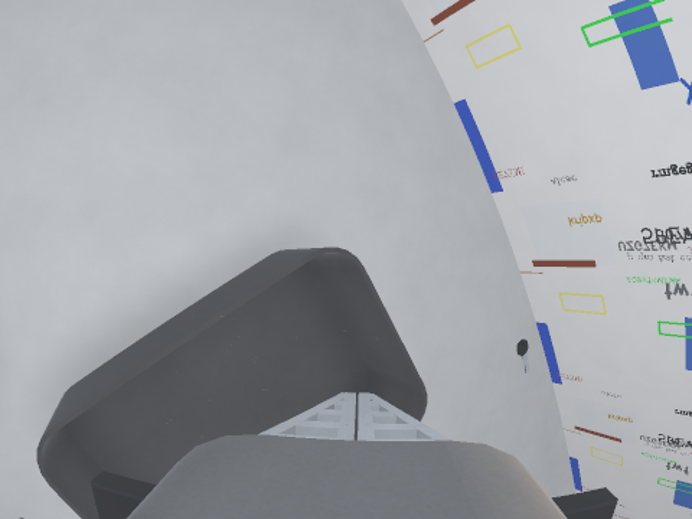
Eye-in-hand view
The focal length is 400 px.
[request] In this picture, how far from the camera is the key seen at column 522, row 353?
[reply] 440 millimetres
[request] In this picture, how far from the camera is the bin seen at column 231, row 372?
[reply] 279 millimetres
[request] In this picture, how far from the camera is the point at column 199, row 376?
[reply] 268 millimetres
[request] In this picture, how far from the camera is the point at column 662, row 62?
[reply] 260 millimetres
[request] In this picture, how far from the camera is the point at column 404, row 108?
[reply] 358 millimetres
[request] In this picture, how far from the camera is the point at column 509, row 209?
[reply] 528 millimetres
